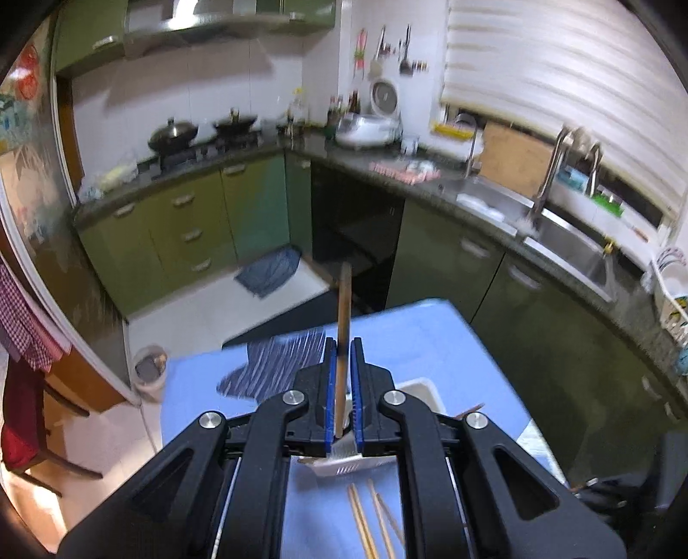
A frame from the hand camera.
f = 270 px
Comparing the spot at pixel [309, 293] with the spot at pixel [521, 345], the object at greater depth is the spot at pixel [309, 293].
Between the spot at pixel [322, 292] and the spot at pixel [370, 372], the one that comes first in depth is the spot at pixel [370, 372].
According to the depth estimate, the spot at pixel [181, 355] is 46.4 inches from the camera.
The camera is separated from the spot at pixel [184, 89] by 44.5 inches.
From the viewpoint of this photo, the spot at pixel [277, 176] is 57.1 inches away.
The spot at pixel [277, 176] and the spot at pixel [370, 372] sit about 61.2 inches from each other.
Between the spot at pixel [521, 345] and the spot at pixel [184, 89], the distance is 86.6 inches.
